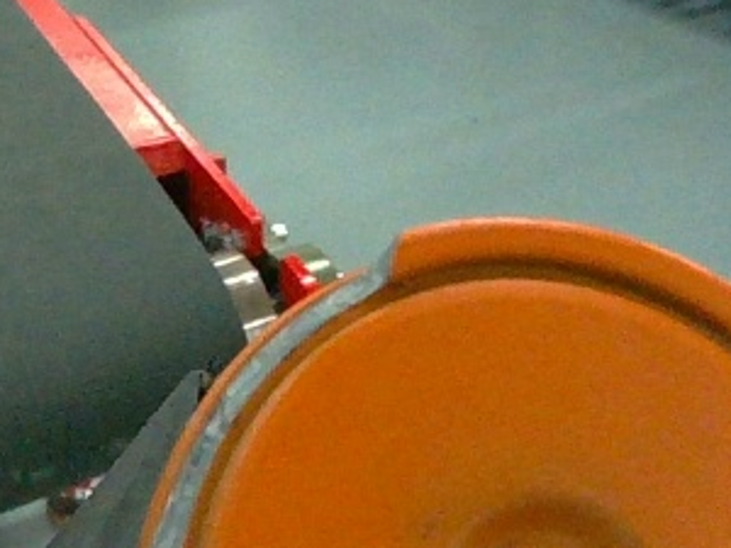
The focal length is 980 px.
Guess how far the spot at x=427, y=244 is from the lens. No need to be exact. Say it as you would aloud.
Answer: seven centimetres
How far away from the viewer does the orange cap @ x=568, y=507 sit? No need to be exact. Say it as you would aloud.
Answer: seven centimetres
Verify: the spot at x=249, y=388 has smaller depth from the camera than the spot at x=101, y=327. (Y/N)
Answer: Y
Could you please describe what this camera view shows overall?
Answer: A large round orange object with a raised rim fills the lower right, and a strip of grey runs along part of that rim. On the left there is a big dark grey curved shape, with a bright red bar and some metallic parts beside it. The background is a plain, blurry grey-green surface.
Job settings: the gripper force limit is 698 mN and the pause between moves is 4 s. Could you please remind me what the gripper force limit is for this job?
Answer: The gripper force limit is 698 mN.
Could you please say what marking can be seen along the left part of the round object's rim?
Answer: A curved grey strip
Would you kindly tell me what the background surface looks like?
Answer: Plain, smooth and grey-green
